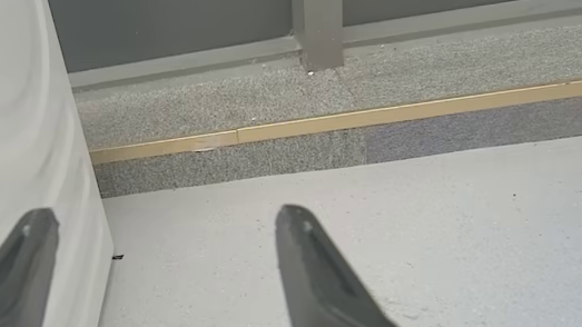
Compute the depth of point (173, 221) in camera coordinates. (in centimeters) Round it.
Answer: Around 101 centimeters
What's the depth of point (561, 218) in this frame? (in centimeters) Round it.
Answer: Around 97 centimeters
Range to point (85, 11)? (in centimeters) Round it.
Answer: Around 118 centimeters
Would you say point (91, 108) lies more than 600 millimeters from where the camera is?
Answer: Yes
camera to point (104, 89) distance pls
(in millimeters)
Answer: Around 1260 millimeters
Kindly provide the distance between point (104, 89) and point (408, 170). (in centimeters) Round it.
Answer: Around 70 centimeters
